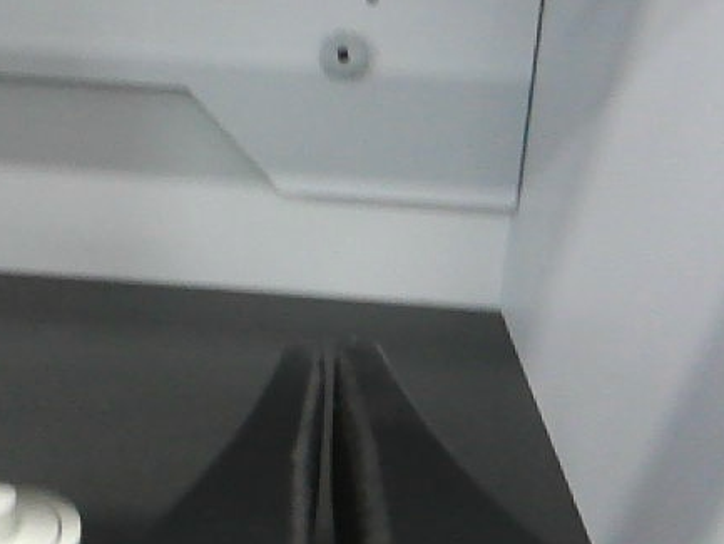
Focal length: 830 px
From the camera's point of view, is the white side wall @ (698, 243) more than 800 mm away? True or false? false
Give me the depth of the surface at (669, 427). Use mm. 470 mm
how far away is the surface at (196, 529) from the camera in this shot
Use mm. 74 mm
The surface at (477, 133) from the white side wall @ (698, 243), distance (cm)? 44.2 cm
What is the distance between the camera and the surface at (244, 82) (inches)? 33.7 in
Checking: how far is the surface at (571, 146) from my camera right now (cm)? 70.1 cm
